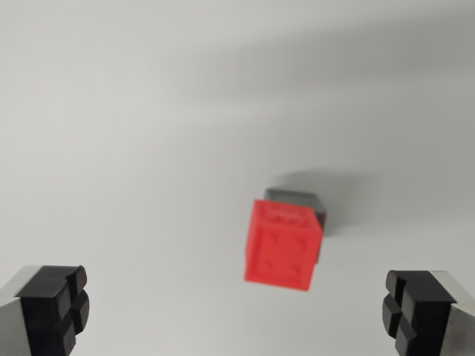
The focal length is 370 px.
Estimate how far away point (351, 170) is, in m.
0.392
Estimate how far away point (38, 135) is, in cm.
37.6
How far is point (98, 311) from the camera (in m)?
0.435
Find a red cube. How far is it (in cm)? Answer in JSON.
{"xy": [286, 233], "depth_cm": 29.9}
